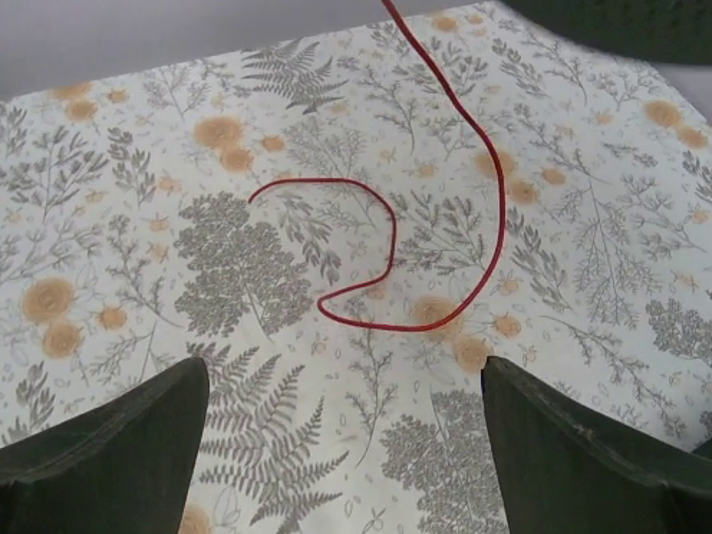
distance from camera to the point at (x=534, y=59) (mm) = 636
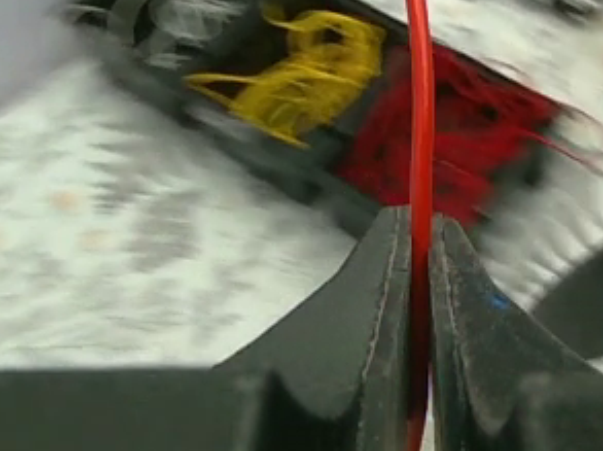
distance from camera to the point at (x=71, y=116) (mm) = 677
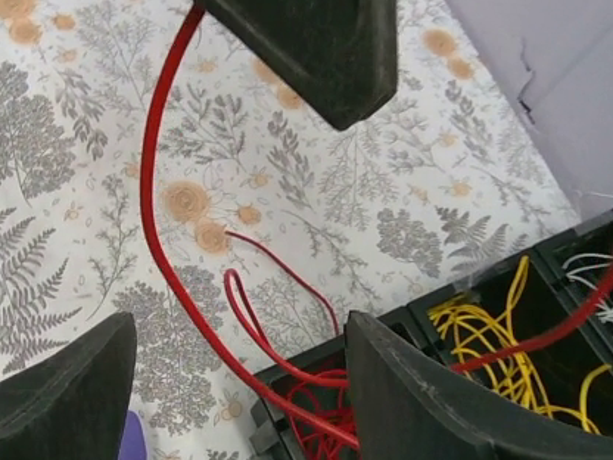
distance from camera to the point at (x=257, y=158) (mm) = 529
